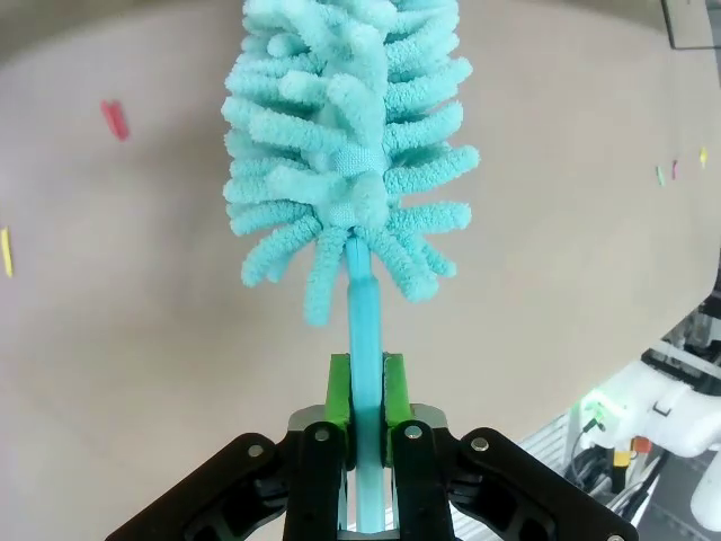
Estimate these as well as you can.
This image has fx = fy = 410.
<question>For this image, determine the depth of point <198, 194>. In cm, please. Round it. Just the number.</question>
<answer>22</answer>
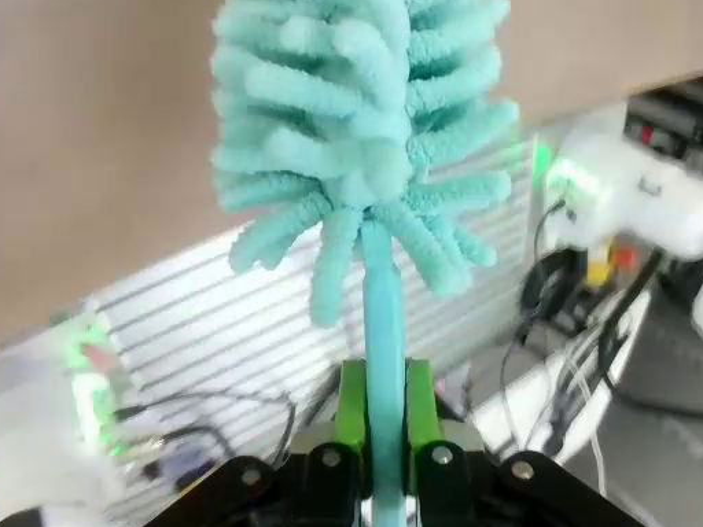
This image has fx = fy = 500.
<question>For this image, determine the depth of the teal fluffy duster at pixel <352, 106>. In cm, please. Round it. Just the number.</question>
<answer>10</answer>
